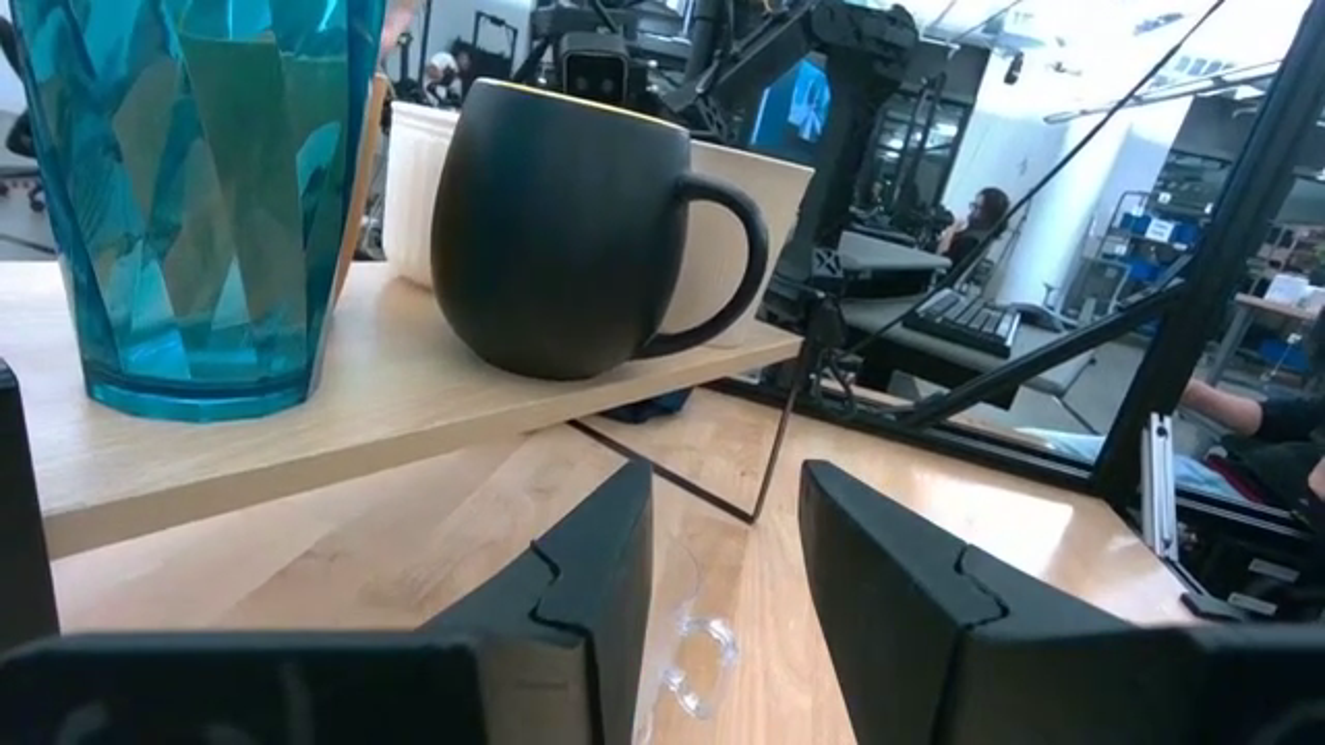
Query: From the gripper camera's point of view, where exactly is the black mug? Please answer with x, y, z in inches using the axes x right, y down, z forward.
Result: (-1.3, -2.7, 9.2)
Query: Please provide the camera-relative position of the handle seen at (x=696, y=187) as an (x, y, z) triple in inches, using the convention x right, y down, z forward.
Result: (0.5, -2.9, 10.1)
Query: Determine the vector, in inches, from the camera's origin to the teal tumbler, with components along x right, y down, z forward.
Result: (-4.6, -2.8, 6.5)
